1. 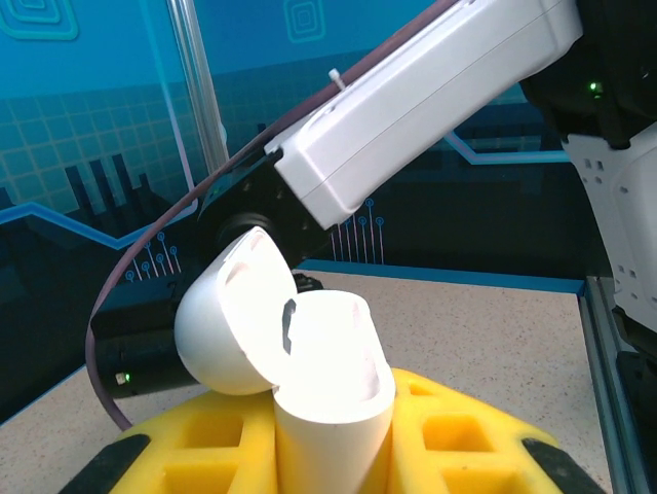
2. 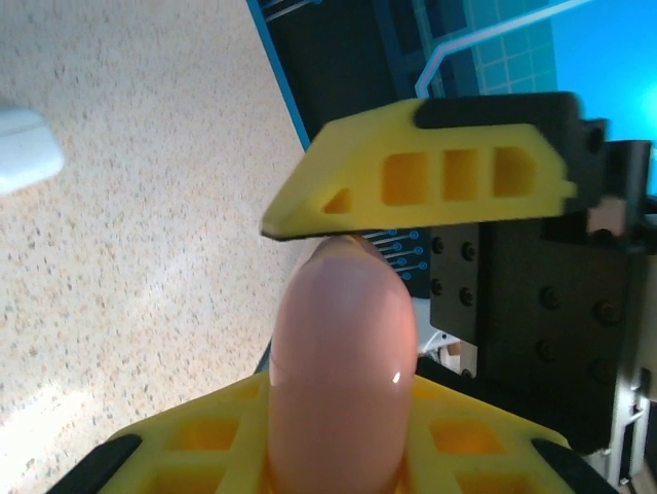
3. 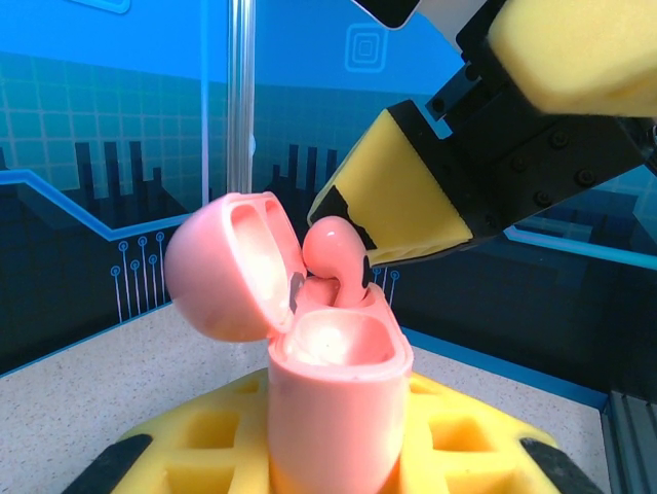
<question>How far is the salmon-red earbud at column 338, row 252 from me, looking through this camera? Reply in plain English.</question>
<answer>9.8 centimeters, roughly.</answer>
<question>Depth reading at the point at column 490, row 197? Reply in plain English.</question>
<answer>Roughly 15.6 centimeters.</answer>
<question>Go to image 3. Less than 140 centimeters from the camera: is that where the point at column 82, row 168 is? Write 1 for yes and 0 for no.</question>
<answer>1</answer>
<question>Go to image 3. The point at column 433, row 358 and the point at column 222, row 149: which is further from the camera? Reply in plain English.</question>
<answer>The point at column 222, row 149, by depth.</answer>
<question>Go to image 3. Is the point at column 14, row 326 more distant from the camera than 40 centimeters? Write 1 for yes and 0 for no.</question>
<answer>1</answer>
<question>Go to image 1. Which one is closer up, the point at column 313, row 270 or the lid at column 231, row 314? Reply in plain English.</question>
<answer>The nearer one is the lid at column 231, row 314.</answer>
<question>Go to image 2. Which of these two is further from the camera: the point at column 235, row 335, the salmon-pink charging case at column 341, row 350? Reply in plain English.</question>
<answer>The farther one is the point at column 235, row 335.</answer>
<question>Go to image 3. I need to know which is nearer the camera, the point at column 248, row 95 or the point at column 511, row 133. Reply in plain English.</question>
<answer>The point at column 511, row 133 is closest.</answer>
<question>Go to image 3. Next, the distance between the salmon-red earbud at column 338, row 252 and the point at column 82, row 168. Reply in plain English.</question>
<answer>61.6 centimeters or so.</answer>
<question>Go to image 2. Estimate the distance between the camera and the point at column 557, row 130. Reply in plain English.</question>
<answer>Somewhere near 8.2 centimeters.</answer>
